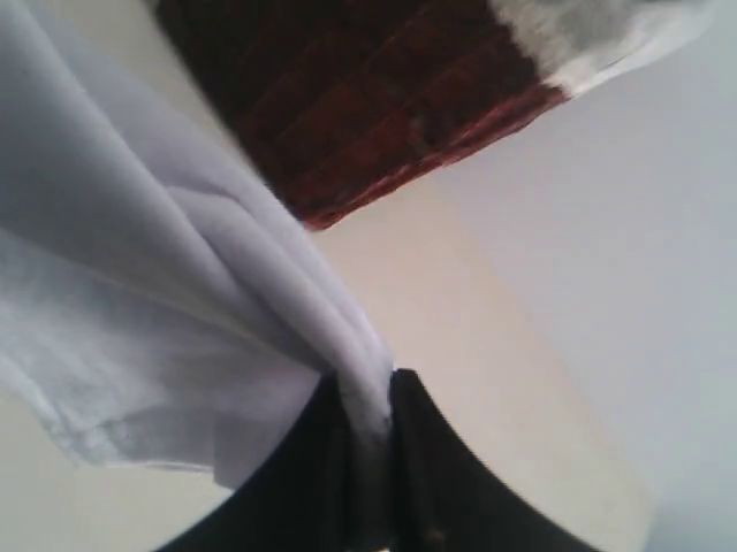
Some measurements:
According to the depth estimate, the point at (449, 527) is 6.5 centimetres from the camera.
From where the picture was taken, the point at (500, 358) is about 64.4 centimetres away.
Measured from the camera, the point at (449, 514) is 6.8 centimetres away.
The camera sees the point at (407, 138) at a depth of 42.5 centimetres.
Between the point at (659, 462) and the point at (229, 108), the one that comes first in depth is the point at (229, 108).
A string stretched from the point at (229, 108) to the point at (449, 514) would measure 52.2 centimetres.
